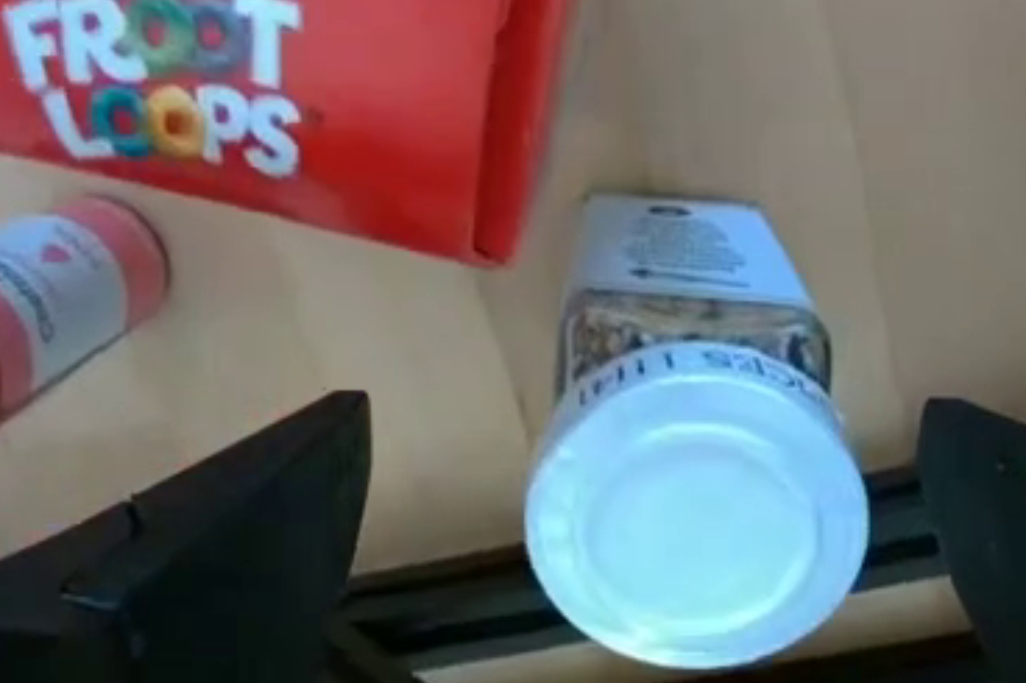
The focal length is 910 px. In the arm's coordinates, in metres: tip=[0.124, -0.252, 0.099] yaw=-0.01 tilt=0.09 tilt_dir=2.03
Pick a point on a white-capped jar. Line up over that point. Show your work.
White-capped jar: at (692, 478)
Spot straight below the gripper: (640, 426)
Offset right in the image ≈ 0.006 m
Offset up in the image ≈ -0.006 m
Image right, in the arm's axes = (cos(yaw), sin(yaw)) = (cos(-0.01), sin(-0.01)) = (1.000, -0.010)
Image up, in the arm's axes = (-sin(yaw), cos(yaw)) = (0.010, 1.000)
Move = offset right × image right + offset up × image up = 0.006 × (1.000, -0.010) + (-0.006) × (0.010, 1.000) = (0.006, -0.006) m
New position = tip + move = (0.124, -0.252) + (0.006, -0.006) = (0.130, -0.258) m
Distance to move = √(0.006² + (-0.006)²) = 0.008 m
Already lined up (within 0.02 m)? 0.008 < 0.02, so yes
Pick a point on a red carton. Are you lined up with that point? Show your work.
Red carton: at (202, 32)
Spot straight below the gripper: (640, 426)
Offset right in the image ≈ -0.042 m
Offset up in the image ≈ 0.048 m
Image right, in the arm's axes = (cos(yaw), sin(yaw)) = (cos(-0.01), sin(-0.01)) = (1.000, -0.010)
Image up, in the arm's axes = (-sin(yaw), cos(yaw)) = (0.010, 1.000)
Move = offset right × image right + offset up × image up = -0.042 × (1.000, -0.010) + 0.048 × (0.010, 1.000) = (-0.042, 0.048) m
New position = tip + move = (0.124, -0.252) + (-0.042, 0.048) = (0.082, -0.204) m
Distance to move = √((-0.042)² + 0.048²) = 0.064 m
Lined up (within 0.02 m)? 0.064 ≥ 0.02, so no
